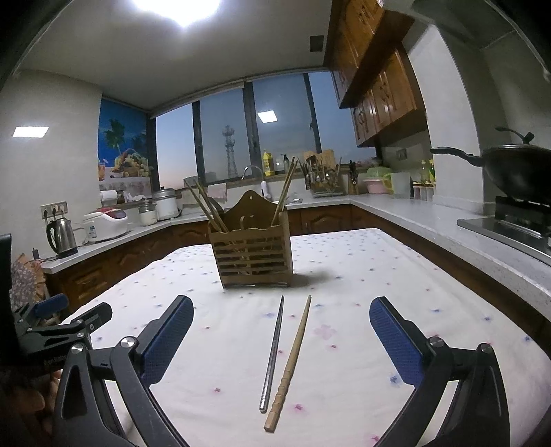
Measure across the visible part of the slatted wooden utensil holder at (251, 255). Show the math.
True size ≈ 18.6 cm
Opposite edges: (245, 193), (253, 284)
Apparent size = sqrt((253 - 245)^2 + (284 - 193)^2) = 91 px
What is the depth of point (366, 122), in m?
1.436
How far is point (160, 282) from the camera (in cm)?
45.9
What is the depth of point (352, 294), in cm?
32.0
